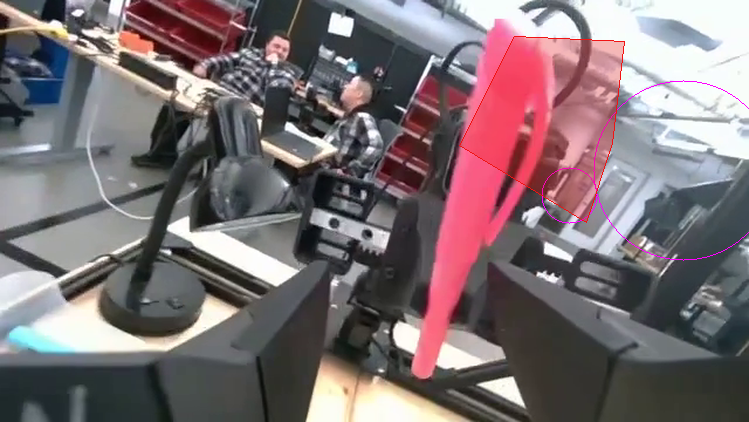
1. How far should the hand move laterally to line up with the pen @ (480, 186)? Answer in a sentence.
I'd say 14 mm to the right.
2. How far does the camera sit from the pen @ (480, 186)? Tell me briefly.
Looks like 89 mm.
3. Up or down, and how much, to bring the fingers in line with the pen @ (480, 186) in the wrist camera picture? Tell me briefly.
31 mm up.
